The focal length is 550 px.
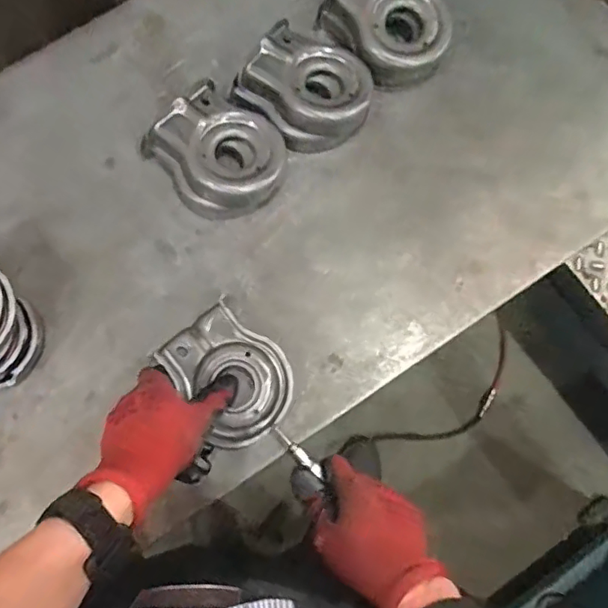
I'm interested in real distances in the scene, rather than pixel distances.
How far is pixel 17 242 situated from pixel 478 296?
1.526ft

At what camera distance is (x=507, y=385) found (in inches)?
48.96

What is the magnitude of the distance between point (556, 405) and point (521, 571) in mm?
367

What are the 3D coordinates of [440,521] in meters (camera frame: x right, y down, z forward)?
(0.297, 0.473, 1.191)

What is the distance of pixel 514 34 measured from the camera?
1.988 ft

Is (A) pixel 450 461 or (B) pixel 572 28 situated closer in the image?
(B) pixel 572 28

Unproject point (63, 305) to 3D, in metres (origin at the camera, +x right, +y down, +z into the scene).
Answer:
(-0.237, 0.001, 0.540)

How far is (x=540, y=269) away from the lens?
1.742 feet

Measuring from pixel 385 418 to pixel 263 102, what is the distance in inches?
38.89

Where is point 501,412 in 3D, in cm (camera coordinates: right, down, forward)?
(44.5, 24.6, 123.5)

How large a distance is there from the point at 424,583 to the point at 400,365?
7.39 inches

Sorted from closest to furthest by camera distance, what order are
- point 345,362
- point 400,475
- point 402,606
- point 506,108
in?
point 402,606 < point 345,362 < point 506,108 < point 400,475

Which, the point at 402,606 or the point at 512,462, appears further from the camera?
the point at 512,462

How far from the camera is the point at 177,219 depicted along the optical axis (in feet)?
1.821

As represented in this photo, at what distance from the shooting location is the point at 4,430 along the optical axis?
50.7 cm

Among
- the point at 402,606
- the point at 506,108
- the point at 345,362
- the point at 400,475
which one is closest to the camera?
the point at 402,606

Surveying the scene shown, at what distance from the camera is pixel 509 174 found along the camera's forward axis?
0.572m

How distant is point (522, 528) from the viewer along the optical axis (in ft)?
3.962

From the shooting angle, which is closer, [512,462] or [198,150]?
[198,150]

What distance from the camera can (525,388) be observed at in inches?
48.78

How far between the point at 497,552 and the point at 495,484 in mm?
141

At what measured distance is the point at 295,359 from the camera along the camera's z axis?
515 millimetres

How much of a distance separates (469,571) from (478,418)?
1.071 ft
